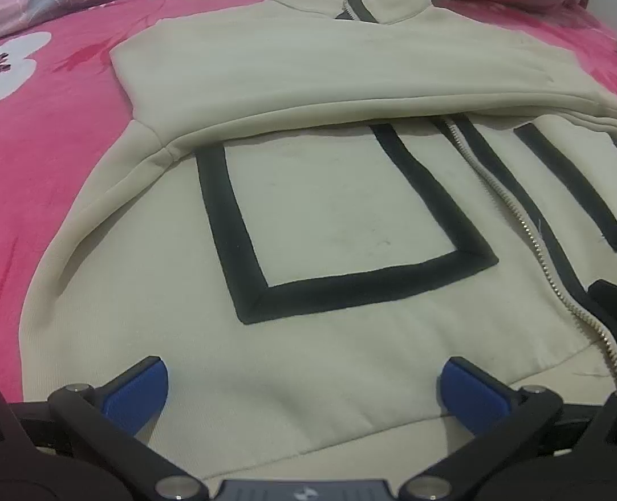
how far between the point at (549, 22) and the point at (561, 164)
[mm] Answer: 530 millimeters
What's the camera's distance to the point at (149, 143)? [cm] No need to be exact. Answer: 22 centimeters
